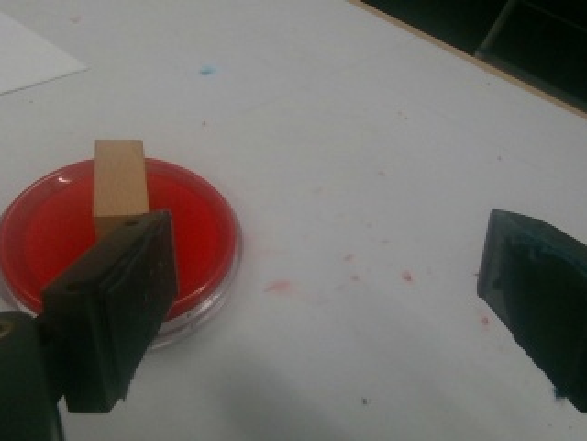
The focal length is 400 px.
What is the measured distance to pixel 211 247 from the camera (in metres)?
0.141

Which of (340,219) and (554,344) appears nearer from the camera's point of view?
(554,344)

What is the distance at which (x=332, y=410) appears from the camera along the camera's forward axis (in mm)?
127

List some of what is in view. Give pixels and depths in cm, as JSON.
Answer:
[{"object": "small wooden stamp block", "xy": [118, 179], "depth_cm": 12.0}]

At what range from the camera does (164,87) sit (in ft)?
0.761

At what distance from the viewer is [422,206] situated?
21.5cm

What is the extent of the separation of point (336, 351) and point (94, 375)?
0.094 meters

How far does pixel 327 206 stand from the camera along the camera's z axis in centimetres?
19.5

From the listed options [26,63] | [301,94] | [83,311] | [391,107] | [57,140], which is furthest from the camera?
[391,107]

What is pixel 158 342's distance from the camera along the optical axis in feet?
0.404

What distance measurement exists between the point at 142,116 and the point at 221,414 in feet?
0.506

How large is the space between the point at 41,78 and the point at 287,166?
0.450 ft

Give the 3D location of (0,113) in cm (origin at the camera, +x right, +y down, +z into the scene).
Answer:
(-13.5, -4.9, 18.3)

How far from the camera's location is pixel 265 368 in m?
0.130

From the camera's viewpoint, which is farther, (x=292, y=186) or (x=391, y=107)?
(x=391, y=107)

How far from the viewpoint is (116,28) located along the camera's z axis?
0.269m

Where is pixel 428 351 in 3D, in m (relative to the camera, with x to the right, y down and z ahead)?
(0.051, 0.050, 0.151)

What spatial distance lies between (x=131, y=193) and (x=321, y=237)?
8.8 cm
